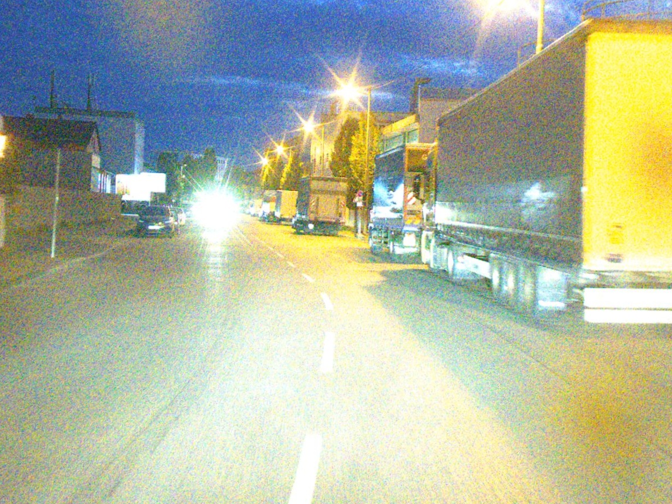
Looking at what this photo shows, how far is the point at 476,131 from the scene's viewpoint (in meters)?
20.3

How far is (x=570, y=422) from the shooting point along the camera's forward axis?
7095 millimetres

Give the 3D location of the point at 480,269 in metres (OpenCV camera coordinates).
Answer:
(3.01, 0.35, 19.62)

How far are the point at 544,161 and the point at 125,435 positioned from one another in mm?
7321

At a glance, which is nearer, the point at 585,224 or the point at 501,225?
the point at 585,224

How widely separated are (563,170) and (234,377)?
6.20m

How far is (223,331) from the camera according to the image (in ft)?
40.6

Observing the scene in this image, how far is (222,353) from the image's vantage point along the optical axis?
10507 mm

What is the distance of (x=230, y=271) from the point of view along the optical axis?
2464cm

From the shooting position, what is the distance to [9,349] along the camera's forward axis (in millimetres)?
10651

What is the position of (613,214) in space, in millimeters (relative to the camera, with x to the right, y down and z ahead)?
(3533, -456, 11971)

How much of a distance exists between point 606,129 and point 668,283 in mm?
2100

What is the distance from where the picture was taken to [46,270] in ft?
74.0

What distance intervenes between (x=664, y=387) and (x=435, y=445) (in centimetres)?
326

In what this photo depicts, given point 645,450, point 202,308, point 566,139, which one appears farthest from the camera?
point 202,308

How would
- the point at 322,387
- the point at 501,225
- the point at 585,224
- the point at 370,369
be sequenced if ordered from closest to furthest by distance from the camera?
1. the point at 322,387
2. the point at 370,369
3. the point at 585,224
4. the point at 501,225

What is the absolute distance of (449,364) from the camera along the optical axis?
991 centimetres

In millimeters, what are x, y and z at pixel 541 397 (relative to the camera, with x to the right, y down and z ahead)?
(1764, 1189, 8106)

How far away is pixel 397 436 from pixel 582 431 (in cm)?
138

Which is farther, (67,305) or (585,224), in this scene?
(67,305)

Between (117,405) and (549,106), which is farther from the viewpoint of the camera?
(549,106)

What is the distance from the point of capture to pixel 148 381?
28.7 ft

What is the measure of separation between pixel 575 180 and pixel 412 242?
62.7 ft
